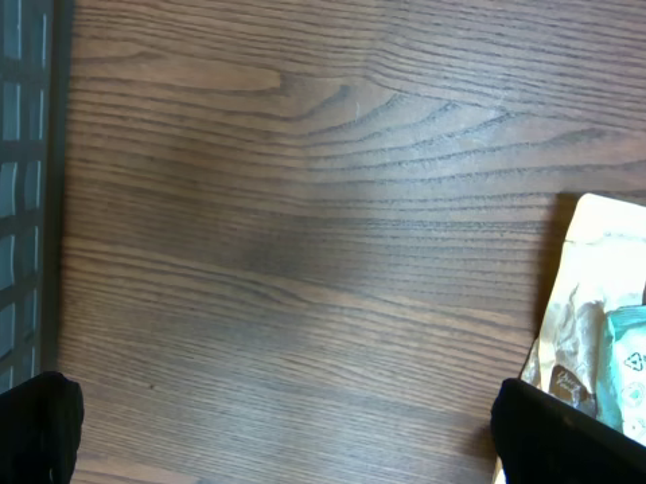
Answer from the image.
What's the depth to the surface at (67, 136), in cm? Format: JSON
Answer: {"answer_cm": 26.2}
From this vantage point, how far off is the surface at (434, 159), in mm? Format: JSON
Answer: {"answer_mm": 267}
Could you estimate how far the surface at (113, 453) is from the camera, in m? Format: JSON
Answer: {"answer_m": 0.308}
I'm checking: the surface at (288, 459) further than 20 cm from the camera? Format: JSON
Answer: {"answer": true}
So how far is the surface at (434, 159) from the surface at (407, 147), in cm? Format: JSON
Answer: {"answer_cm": 1.8}
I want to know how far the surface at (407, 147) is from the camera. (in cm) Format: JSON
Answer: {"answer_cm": 26.6}
